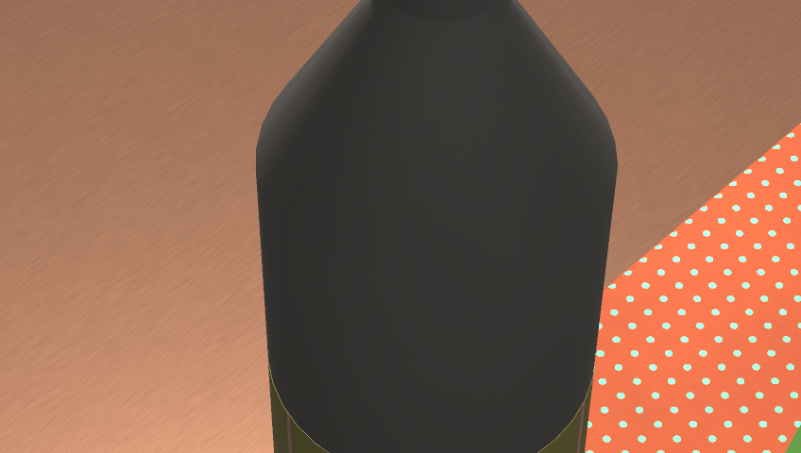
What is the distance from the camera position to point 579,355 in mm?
595

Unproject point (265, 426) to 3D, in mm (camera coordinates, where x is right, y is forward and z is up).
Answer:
(-89, 1560, -132)

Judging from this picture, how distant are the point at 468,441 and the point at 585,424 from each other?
0.056m

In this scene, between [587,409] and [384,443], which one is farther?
[587,409]

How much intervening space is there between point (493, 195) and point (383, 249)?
0.094ft

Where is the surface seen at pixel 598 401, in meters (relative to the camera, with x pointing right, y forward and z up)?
(0.068, 0.809, -0.060)

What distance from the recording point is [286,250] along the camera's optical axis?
560 millimetres

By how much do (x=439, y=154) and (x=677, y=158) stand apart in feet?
3.920

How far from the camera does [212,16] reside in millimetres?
1797

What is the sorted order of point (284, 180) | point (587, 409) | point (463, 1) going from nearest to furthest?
point (463, 1) < point (284, 180) < point (587, 409)

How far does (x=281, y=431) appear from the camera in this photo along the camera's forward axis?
634mm

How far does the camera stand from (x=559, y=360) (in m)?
0.585

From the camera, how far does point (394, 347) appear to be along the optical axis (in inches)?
22.08

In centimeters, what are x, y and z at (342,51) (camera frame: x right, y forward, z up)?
(-1.3, 53.9, 4.0)

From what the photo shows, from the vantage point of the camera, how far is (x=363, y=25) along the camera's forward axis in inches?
20.93

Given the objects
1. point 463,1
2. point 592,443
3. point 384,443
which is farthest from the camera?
point 592,443

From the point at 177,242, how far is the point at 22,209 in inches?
4.56

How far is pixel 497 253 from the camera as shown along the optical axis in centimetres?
54.2

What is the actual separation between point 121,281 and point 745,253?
847mm

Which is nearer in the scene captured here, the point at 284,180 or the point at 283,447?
the point at 284,180

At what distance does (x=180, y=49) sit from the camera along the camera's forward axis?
1.775 meters

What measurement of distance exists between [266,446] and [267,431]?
0.012 m

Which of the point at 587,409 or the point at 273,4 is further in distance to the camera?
the point at 273,4
